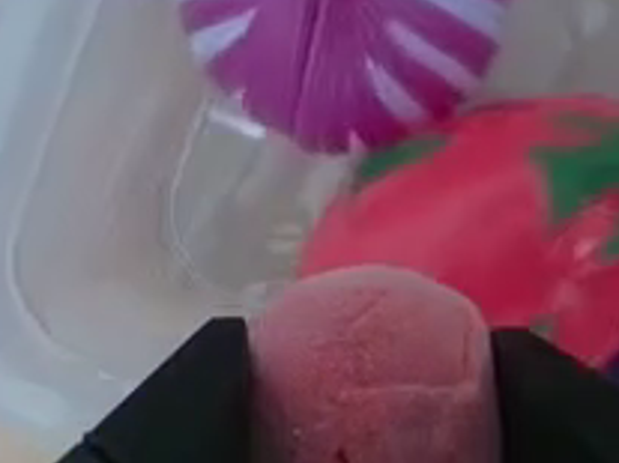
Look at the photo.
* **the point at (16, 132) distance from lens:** 192 mm.
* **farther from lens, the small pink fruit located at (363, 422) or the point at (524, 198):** The point at (524, 198).
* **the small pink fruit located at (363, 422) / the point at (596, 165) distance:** 55 mm.
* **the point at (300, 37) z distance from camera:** 143 mm.
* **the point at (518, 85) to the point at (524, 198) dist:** 56 mm.
